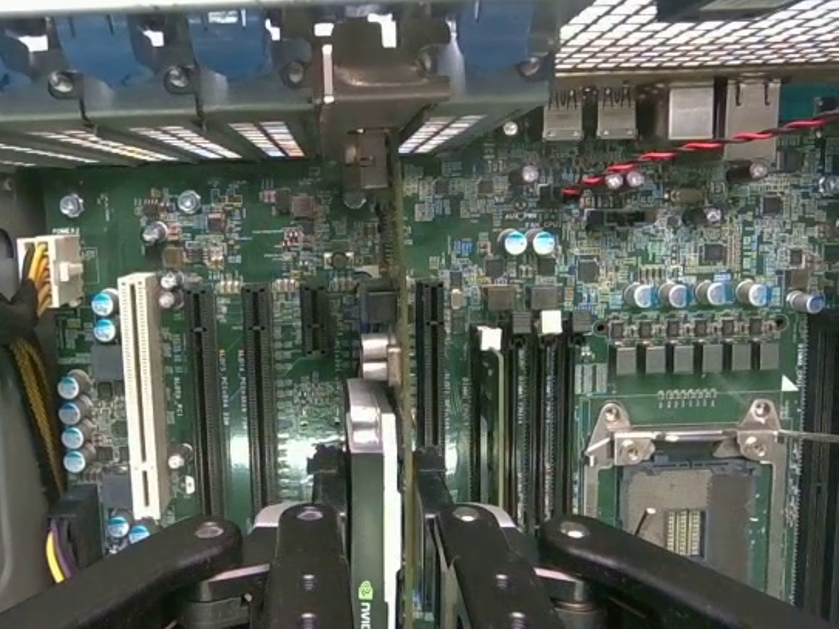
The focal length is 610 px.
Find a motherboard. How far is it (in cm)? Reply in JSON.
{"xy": [608, 343], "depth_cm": 22.2}
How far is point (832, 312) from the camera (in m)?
0.219
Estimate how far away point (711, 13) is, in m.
0.086
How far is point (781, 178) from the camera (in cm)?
21.7
